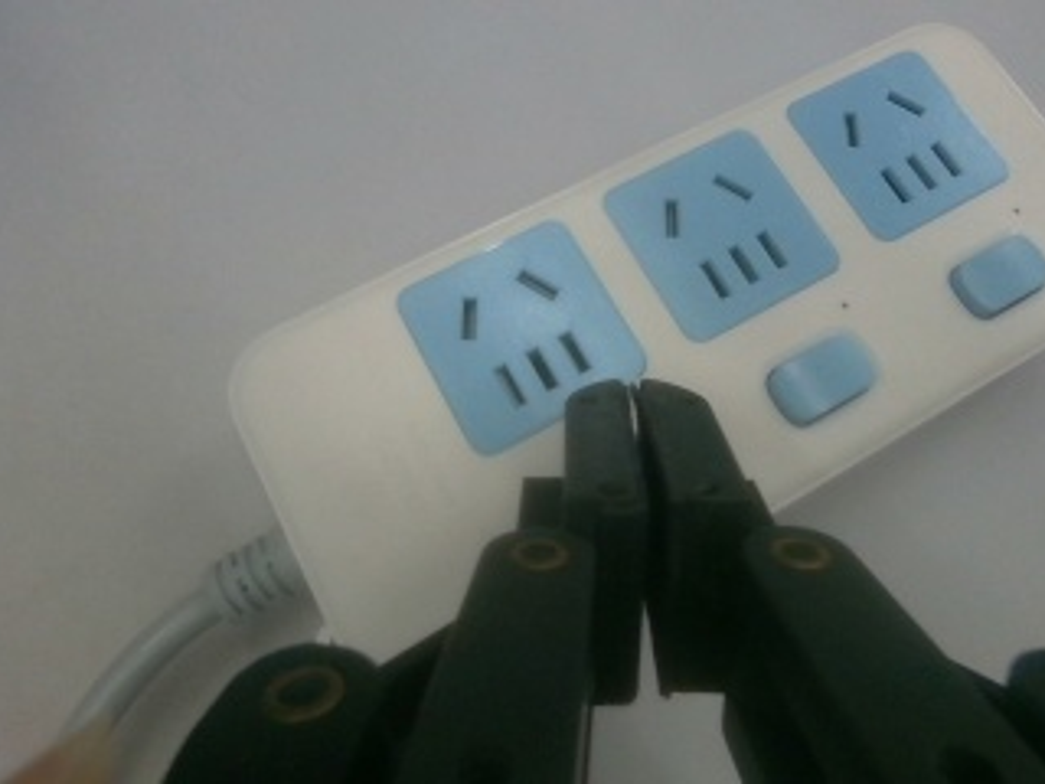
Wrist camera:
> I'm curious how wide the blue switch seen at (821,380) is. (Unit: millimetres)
11 mm.
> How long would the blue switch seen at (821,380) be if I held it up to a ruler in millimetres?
19 mm.
